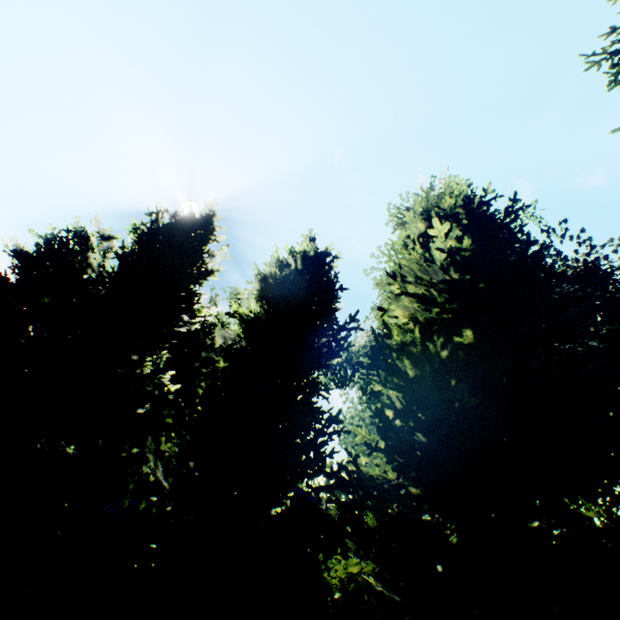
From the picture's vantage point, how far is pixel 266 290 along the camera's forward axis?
384 inches

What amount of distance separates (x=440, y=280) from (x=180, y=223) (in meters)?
9.51

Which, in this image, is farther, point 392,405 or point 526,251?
point 526,251

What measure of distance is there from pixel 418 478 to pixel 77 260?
10.3m

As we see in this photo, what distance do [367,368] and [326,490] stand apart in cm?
259

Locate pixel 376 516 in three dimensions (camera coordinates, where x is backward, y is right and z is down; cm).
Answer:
(-614, 132, 410)

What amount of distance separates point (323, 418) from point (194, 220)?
31.3ft

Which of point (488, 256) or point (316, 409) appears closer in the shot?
point (316, 409)

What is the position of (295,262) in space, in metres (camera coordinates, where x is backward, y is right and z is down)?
(-9.73, -0.44, -1.51)

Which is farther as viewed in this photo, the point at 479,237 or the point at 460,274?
the point at 479,237

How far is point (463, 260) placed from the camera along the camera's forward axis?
8.12 metres

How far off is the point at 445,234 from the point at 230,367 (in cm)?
760

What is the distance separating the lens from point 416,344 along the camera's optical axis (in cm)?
712

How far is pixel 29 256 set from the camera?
36.3 feet

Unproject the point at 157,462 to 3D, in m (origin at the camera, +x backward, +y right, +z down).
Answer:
(-6.52, -3.21, 3.21)

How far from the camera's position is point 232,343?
8.05 metres

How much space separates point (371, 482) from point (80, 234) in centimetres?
1393

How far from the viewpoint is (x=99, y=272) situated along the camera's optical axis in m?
9.41

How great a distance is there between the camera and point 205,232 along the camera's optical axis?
39.2 ft

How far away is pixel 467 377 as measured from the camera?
633 cm

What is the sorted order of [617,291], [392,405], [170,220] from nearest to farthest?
[392,405] < [170,220] < [617,291]

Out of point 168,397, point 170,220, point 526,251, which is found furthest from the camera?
point 170,220

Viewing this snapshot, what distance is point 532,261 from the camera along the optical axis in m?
7.98
